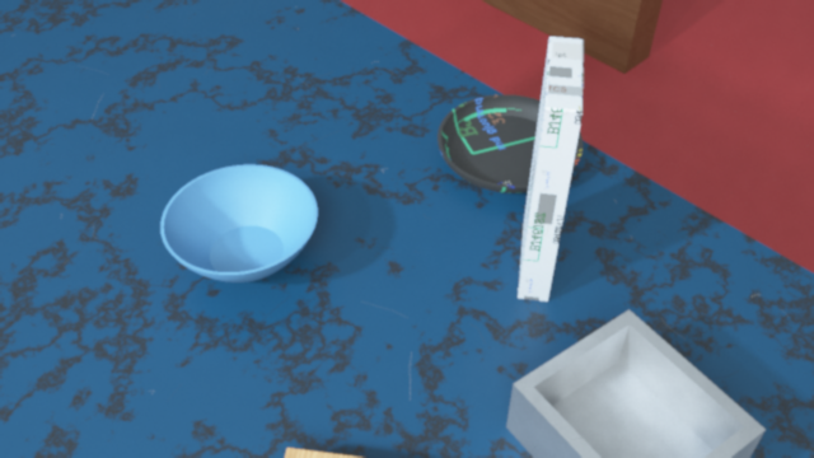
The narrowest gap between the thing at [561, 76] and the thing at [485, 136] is 2 cm.
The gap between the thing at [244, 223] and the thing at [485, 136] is 10 cm.
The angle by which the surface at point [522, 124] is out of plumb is 89 degrees.
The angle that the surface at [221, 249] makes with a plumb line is 90 degrees.
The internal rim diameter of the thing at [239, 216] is 9 cm.
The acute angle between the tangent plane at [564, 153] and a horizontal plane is 90 degrees.
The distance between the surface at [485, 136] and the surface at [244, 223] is 18 cm.
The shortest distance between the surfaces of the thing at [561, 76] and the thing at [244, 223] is 12 cm.
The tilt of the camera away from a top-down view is 44 degrees.
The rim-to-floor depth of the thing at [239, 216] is 3 cm.
